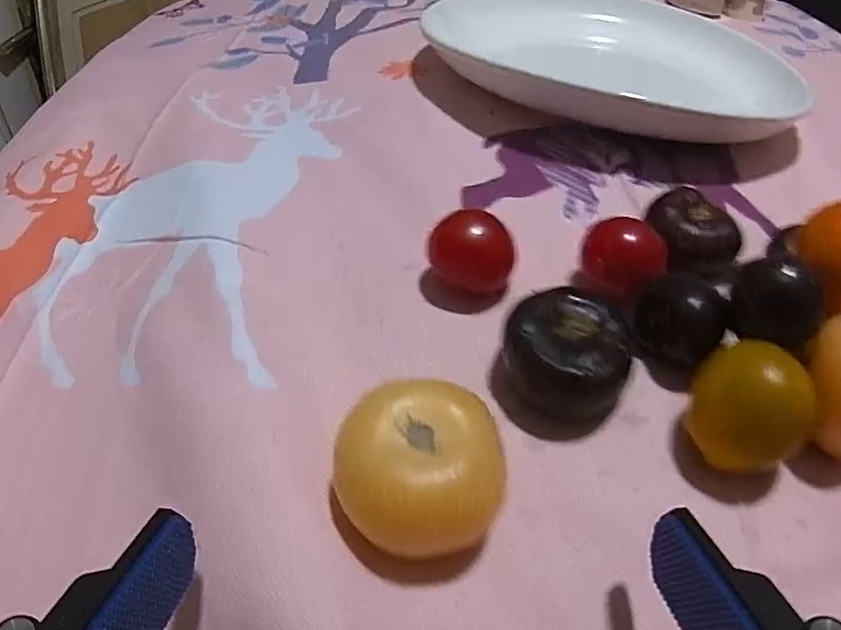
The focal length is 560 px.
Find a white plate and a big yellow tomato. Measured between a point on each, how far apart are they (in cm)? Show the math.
White plate: pixel (608, 59), depth ≈ 33.4 cm
Big yellow tomato: pixel (416, 452), depth ≈ 12.3 cm
Difference across the image ≈ 26.5 cm
Depth difference = 33.4 − 12.3 = 21.1 cm
Total distance = √(difference across the image² + depth difference²) = √(26.5² + 21.1²) = 33.9 cm
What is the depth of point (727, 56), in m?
0.329
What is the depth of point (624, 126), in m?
0.240
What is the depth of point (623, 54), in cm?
34.2
